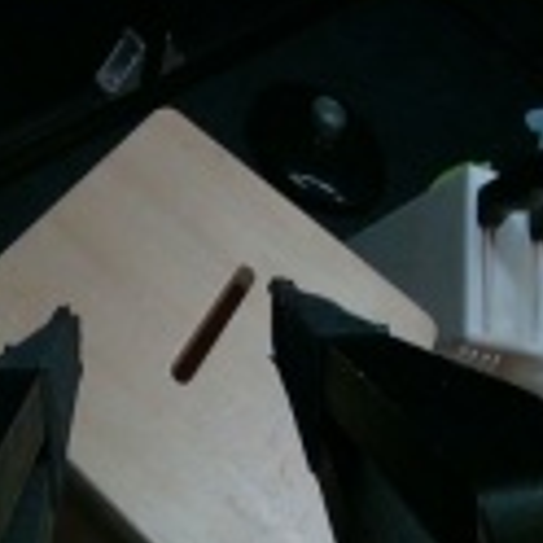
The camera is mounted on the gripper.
Is the wooden box at column 151, row 422 farther from the camera than the point at column 431, row 81? Yes or no?
Answer:
No
What's the length of the vector from the wooden box at column 151, row 422 to the point at column 251, row 146? Give it in millimetres.
Answer:
290 millimeters
distance camera the point at column 251, row 146
Give it in millimetres.
Answer:
491 millimeters
Now find how far the point at column 356, row 24 is from the point at column 431, row 81. Give it in millimetres.
Answer:
77 millimeters
Compute the depth of the point at column 19, row 194 in camera coordinates. Give it in millimetres.
Answer:
398 millimeters
